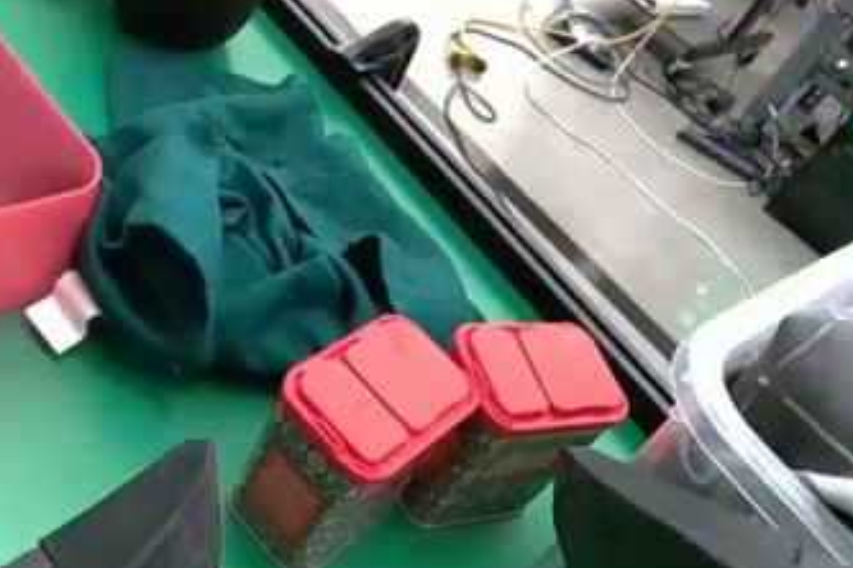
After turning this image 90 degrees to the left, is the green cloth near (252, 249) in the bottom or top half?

bottom

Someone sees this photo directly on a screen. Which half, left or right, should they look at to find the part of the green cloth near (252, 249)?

left

